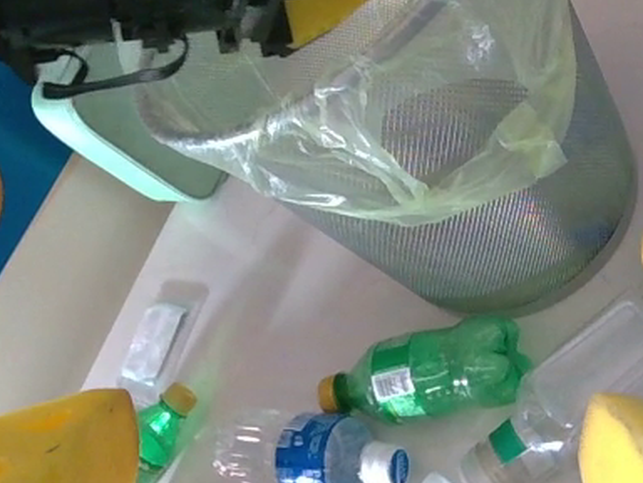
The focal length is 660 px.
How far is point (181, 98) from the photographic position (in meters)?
0.424

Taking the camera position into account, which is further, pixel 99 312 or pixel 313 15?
pixel 99 312

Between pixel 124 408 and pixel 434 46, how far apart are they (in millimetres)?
223

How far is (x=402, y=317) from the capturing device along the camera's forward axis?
55.7 centimetres

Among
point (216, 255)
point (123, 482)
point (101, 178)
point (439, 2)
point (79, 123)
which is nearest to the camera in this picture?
point (123, 482)

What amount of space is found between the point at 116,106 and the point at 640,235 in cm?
52.5

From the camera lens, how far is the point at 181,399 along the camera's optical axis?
0.632 m

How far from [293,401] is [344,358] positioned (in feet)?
0.195

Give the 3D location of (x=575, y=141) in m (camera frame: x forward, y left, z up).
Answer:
(0.388, -0.154, 0.060)

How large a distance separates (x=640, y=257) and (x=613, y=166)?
6.9cm

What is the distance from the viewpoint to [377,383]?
18.48 inches

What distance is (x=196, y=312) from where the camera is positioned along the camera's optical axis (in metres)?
0.729

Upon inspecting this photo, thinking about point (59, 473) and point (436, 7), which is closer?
point (59, 473)

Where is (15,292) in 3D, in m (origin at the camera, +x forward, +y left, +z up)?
(0.793, 0.358, -0.059)

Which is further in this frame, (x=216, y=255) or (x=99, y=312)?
(x=99, y=312)

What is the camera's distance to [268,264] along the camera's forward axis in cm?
69.4

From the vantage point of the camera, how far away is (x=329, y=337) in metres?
0.596

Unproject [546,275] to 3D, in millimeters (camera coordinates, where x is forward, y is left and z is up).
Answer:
(453, -157, -24)

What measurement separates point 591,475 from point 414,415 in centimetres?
38.7

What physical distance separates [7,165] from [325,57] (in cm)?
45.0

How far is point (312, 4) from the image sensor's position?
1.243ft

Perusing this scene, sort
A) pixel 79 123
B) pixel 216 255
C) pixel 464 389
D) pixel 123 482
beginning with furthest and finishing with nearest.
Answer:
1. pixel 216 255
2. pixel 79 123
3. pixel 464 389
4. pixel 123 482

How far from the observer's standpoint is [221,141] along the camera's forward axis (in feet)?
1.027
